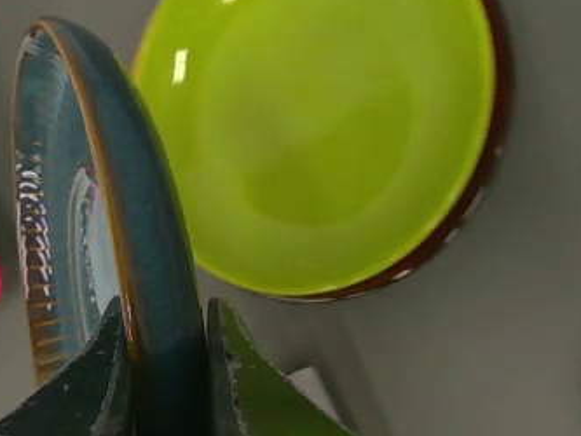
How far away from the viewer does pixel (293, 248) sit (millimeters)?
about 272 millimeters

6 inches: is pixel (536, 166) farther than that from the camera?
yes

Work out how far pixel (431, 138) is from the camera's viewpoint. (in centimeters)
about 25.1 centimeters

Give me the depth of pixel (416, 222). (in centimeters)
about 24.3 centimeters

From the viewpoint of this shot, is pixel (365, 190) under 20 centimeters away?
no

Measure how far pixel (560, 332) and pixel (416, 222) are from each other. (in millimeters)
about 64 millimeters

